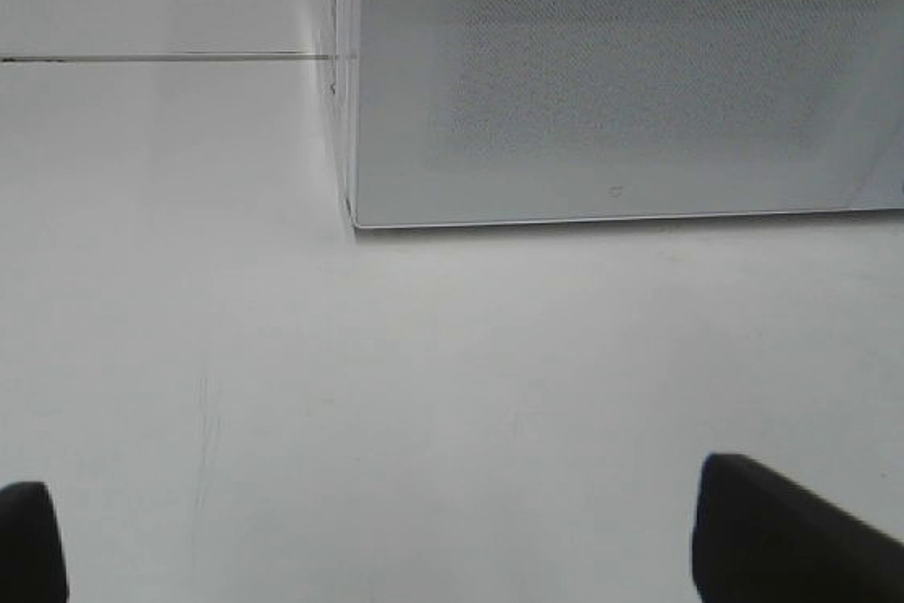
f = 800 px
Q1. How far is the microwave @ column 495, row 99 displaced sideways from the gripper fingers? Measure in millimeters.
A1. 70 millimeters right.

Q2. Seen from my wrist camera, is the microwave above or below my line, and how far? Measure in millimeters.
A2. 33 millimeters up.

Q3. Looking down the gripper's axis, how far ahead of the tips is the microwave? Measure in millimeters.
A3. 379 millimeters.

